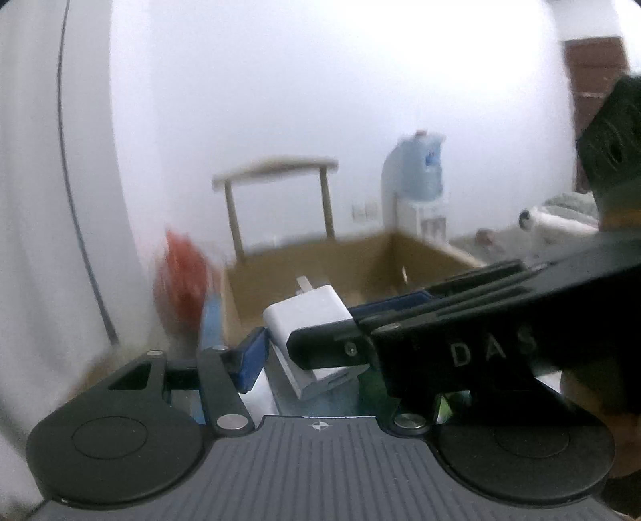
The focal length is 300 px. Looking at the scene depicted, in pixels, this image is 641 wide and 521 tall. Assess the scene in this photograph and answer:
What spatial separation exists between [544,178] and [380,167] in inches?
65.22

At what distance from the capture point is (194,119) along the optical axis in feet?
4.814

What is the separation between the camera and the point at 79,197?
37.92 inches

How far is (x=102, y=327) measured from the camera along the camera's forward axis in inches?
45.04

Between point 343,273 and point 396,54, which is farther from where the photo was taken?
point 396,54

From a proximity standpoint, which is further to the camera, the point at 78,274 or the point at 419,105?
the point at 419,105

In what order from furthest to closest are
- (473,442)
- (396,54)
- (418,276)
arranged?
(396,54) > (418,276) > (473,442)

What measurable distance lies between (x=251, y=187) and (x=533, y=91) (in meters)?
2.441

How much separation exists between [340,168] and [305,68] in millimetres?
659

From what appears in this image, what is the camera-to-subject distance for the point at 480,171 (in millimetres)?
1924

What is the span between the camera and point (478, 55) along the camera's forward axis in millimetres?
1589

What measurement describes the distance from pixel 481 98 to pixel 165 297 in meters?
2.360

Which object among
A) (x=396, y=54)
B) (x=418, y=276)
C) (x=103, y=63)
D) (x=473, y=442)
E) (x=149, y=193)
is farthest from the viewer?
(x=396, y=54)

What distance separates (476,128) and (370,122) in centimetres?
82.8

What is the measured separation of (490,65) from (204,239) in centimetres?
241.4

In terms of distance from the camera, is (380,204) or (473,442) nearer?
(473,442)

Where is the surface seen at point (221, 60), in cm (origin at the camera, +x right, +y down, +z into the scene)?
(-58.3, -118.7, 136.6)

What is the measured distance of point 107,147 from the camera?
3.037 feet

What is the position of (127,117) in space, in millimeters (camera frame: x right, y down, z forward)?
(-880, -672, 1022)

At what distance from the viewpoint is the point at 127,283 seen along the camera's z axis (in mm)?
1145

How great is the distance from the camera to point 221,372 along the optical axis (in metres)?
0.085

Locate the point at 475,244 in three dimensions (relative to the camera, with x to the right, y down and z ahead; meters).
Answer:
(1.078, -0.156, 1.929)

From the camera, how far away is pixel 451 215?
1.999 metres
